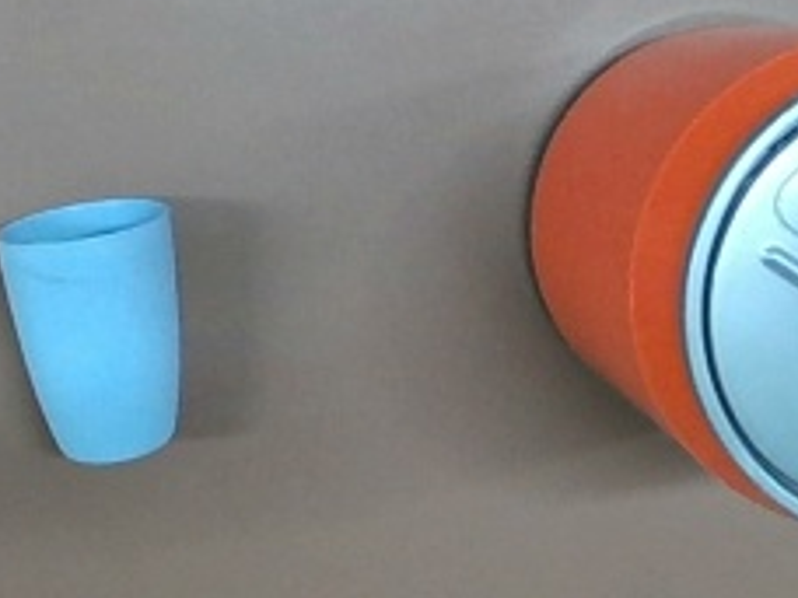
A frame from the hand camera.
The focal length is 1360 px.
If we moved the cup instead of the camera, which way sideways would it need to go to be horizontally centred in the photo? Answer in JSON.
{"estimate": "right"}

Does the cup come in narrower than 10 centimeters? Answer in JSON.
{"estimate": true}

